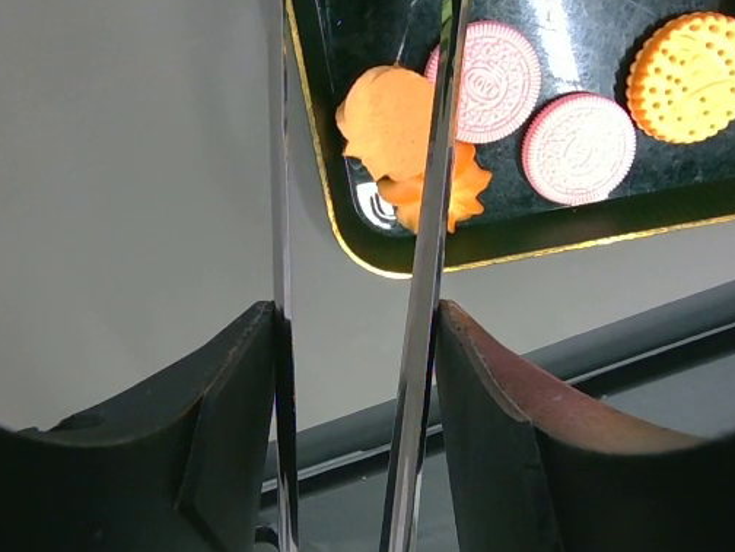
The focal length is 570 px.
### I need the approach-axis distance from the fingertips to the orange cookie @ (696, 72). A rough figure will do.
11 cm more.

### How far must I push the gripper forward so the fingertips line up with the pink cookie @ (500, 83)? A rough figure will do.
Around 10 cm to go.

### Q: lateral offset of the pink cookie @ (500, 83) from the end effector's fingertips. A rough figure will do.
My estimate is 5 cm right.

### How far does the orange cookie @ (696, 72) sit to either side of the jaws? A rough figure will do.
It comes to 13 cm right.

